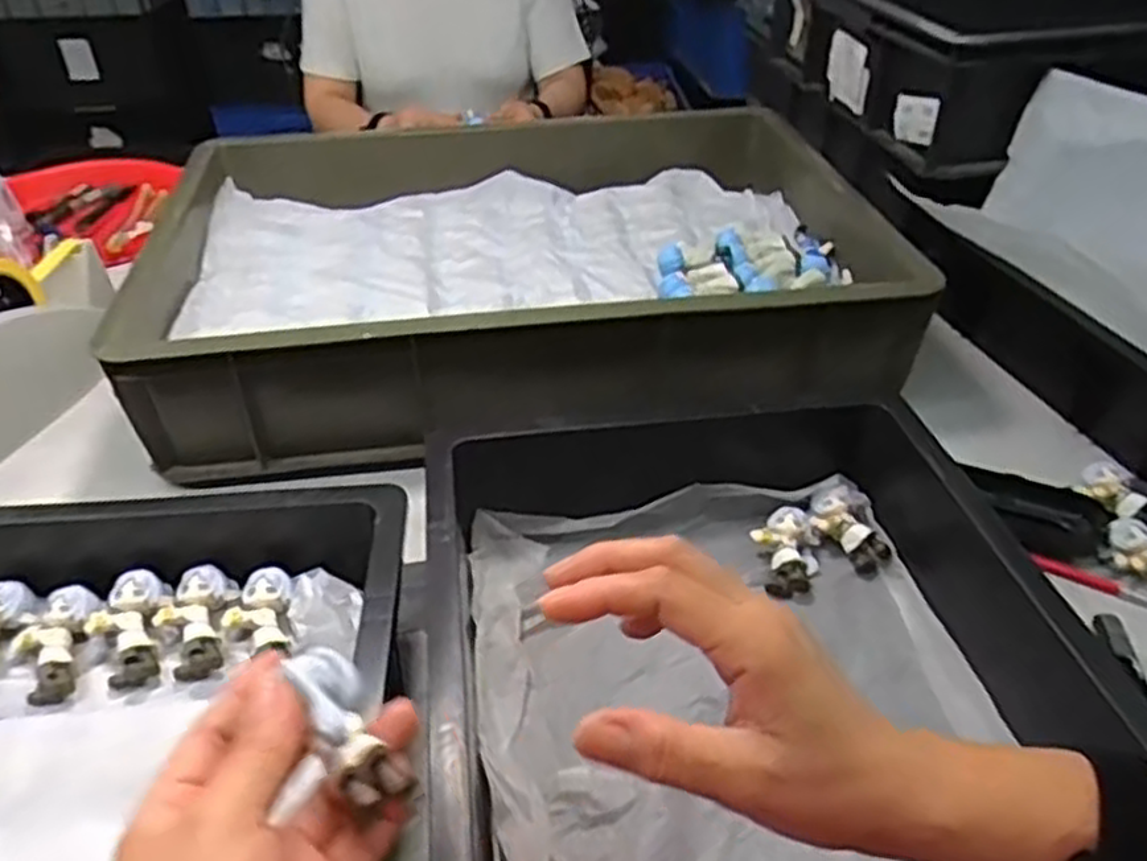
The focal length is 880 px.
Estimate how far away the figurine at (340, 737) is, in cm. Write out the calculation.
Edges: (299, 651), (383, 801)
True span ≈ 5.8 cm
Span in pixels = √((383 - 299)² + (801 - 651)²) = 172 px
Distance = focal length · true span / span in pixels = 880 · 5.8 / 172 = 29.7 cm
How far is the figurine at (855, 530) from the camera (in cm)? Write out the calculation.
Edges: (818, 492), (875, 572)
True span ≈ 6.4 cm
Span in pixels = √((875 - 818)² + (572 - 492)²) = 98 px
Distance = focal length · true span / span in pixels = 880 · 6.4 / 98 = 57.5 cm
